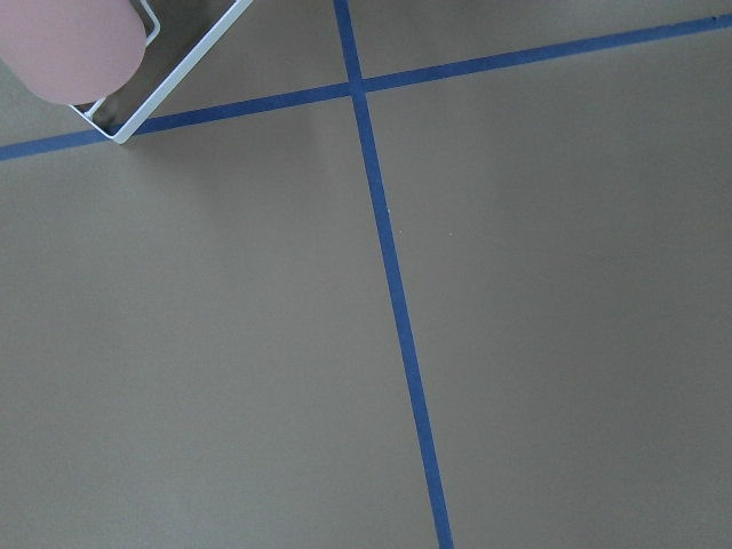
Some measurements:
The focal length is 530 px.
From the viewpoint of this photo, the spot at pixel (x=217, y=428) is 0.378 metres away.
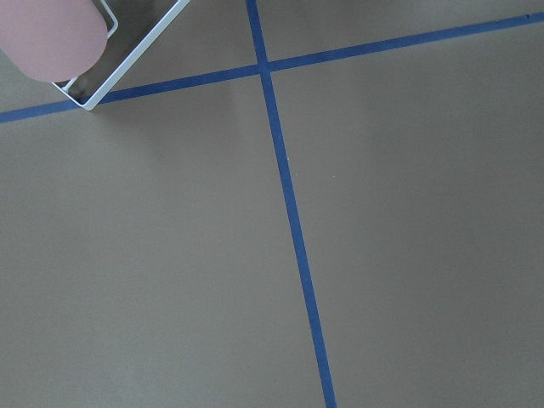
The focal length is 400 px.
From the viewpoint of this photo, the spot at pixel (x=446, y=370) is 0.380 metres away.
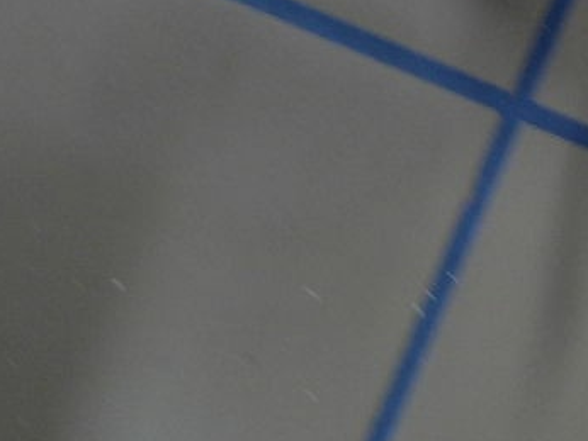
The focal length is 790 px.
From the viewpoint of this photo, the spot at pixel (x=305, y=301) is 0.323 metres away.
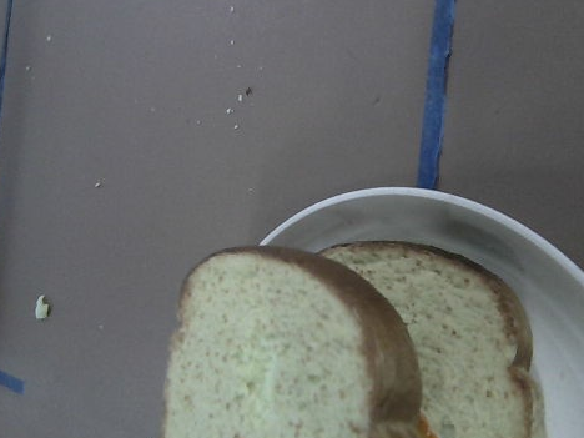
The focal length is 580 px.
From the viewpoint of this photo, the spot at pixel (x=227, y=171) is 0.315 metres away.
